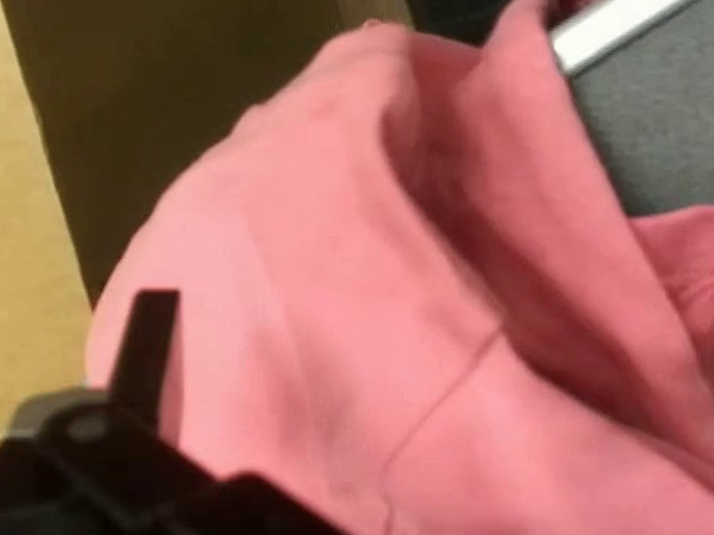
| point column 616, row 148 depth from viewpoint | 16.2 cm |
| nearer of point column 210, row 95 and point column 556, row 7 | Point column 556, row 7 |
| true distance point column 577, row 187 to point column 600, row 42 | 2.4 cm |
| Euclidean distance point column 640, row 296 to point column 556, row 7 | 6.2 cm |
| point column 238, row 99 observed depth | 42.2 cm |
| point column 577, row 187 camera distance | 15.8 cm |
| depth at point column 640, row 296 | 15.5 cm |
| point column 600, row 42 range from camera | 16.2 cm |
